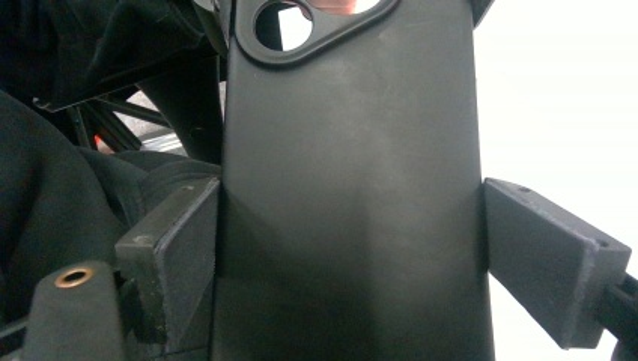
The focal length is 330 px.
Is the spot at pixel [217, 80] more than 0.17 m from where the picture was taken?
Yes.
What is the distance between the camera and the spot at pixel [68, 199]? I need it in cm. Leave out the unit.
24.1
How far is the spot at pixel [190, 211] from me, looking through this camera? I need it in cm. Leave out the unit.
6.9
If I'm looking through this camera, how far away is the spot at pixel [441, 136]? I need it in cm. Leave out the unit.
8.4
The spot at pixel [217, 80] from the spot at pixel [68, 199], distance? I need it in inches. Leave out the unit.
9.0
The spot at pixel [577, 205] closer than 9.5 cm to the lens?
No.
